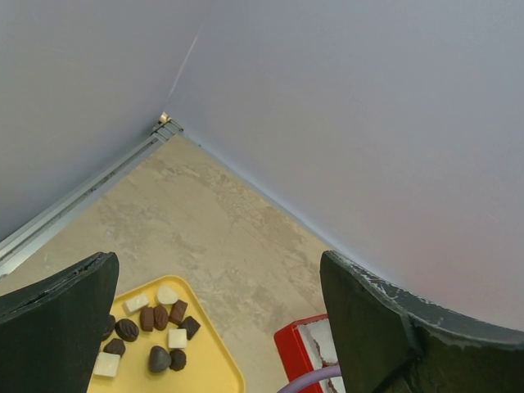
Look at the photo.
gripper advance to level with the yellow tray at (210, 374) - 7.6 centimeters
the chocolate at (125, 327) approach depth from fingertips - 11.6 centimeters
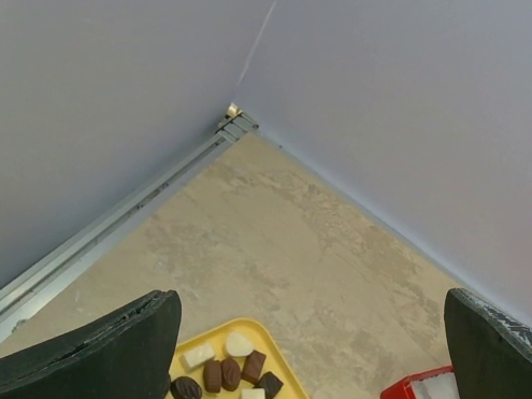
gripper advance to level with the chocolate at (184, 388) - 11.5 centimeters
